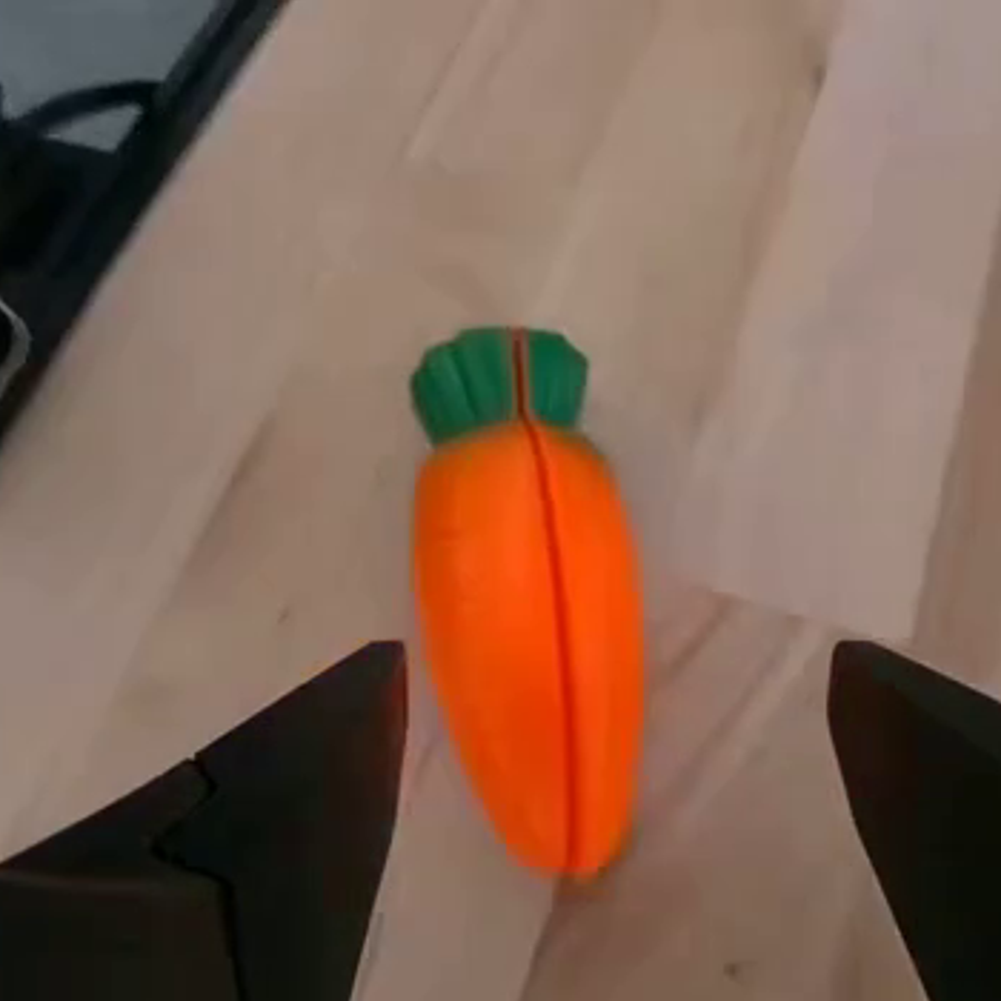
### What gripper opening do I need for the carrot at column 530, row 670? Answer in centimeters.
3.4cm

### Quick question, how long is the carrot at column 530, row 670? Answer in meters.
0.087m

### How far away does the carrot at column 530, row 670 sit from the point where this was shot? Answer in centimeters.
13.4cm

